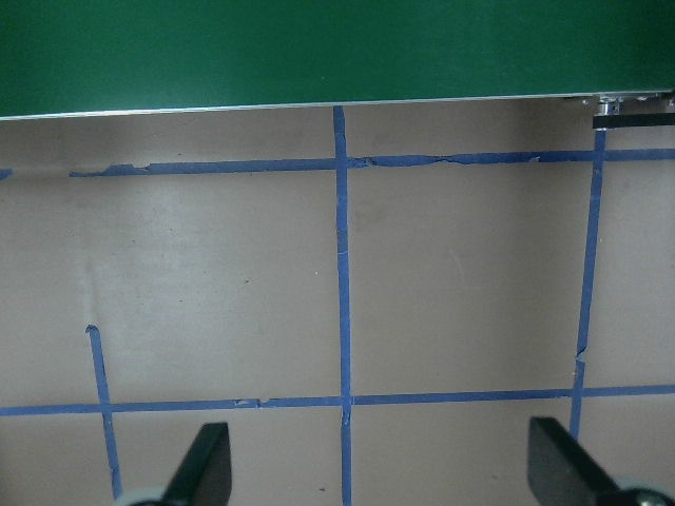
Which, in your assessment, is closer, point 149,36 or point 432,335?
point 149,36

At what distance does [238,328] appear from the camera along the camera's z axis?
484 mm

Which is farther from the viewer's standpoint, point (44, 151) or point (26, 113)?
point (44, 151)

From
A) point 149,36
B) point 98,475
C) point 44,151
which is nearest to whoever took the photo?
point 149,36

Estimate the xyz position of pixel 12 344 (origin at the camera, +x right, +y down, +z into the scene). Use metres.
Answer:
(-0.325, 0.090, 0.484)

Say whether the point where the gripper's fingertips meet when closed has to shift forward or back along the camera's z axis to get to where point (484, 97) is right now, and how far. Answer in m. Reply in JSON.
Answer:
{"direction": "forward", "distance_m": 0.208}

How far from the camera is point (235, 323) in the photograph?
483 millimetres

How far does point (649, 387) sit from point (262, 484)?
418 millimetres

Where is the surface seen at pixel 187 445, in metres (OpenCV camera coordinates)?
(-0.159, 0.201, 0.512)

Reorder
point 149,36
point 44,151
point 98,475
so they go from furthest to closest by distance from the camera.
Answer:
point 98,475 > point 44,151 > point 149,36

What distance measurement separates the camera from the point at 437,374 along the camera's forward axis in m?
0.498

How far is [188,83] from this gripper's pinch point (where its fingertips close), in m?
0.303

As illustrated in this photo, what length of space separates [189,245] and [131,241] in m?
0.054

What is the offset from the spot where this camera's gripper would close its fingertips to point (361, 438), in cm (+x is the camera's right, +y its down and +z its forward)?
(1.1, 13.6, 35.3)

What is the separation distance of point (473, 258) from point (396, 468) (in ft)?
0.784

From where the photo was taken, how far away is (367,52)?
0.364 metres

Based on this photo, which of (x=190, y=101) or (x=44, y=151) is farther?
(x=44, y=151)

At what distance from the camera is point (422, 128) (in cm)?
44.5

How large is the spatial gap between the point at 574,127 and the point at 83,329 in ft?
1.654

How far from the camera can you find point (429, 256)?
471 millimetres

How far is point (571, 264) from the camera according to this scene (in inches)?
18.71

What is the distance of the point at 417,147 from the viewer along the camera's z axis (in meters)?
0.449

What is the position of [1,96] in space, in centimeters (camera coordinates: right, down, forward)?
(-25.4, -11.8, 36.6)

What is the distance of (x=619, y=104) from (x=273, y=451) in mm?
459

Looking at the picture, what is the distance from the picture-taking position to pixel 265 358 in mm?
492

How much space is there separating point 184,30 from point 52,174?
19.6cm

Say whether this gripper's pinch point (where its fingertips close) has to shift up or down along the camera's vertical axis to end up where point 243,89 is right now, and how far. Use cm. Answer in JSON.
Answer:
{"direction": "up", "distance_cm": 18.0}
